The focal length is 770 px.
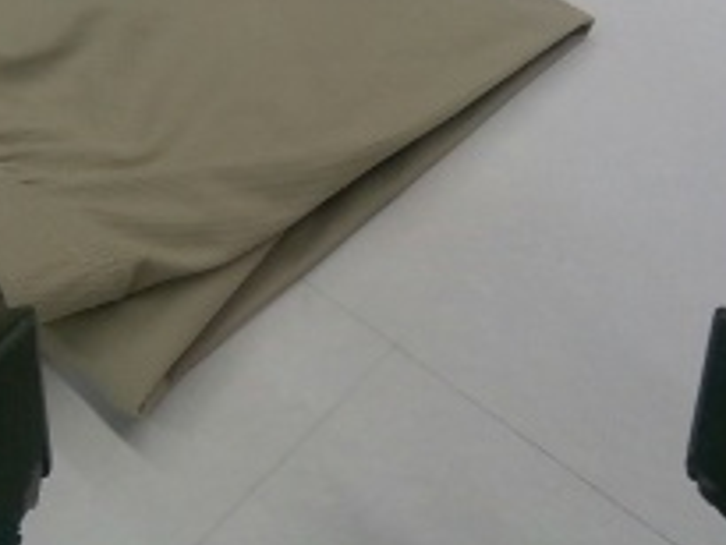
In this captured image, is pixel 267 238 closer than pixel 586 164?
Yes

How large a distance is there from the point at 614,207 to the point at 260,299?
0.10 meters

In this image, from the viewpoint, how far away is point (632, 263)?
202 mm

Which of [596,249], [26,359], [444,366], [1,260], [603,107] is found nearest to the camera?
[26,359]

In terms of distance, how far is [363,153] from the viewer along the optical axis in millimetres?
198

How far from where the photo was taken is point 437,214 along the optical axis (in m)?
0.21

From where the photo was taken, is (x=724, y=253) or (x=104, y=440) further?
(x=724, y=253)

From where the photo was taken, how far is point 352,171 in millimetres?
197

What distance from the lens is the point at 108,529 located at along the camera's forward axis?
0.16m

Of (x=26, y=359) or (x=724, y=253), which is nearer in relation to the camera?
(x=26, y=359)

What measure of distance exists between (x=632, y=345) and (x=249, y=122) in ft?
0.37

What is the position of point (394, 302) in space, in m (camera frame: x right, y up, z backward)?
(0.007, -0.008, -0.193)

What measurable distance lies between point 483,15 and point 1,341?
0.633 ft

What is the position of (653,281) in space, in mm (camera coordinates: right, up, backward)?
(72, -2, -198)

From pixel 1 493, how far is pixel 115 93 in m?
0.16

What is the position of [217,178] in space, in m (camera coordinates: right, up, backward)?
(-0.036, 0.023, -0.188)

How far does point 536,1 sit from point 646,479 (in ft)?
0.50

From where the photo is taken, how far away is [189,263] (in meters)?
0.17

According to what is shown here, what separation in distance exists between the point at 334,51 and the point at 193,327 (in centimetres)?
10.0

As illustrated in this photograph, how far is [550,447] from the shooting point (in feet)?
0.56

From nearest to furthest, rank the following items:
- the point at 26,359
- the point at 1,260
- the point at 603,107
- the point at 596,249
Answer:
1. the point at 26,359
2. the point at 1,260
3. the point at 596,249
4. the point at 603,107

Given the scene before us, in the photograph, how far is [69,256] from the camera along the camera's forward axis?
15.9cm

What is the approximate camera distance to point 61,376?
0.18 meters
